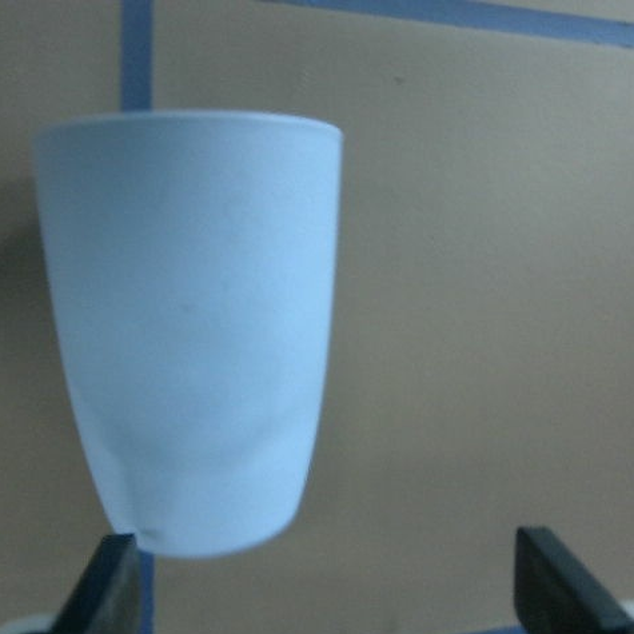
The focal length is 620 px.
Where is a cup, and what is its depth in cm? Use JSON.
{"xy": [188, 220], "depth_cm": 13.8}
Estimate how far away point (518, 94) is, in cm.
23.5
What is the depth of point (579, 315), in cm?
24.7
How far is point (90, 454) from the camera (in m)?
0.164
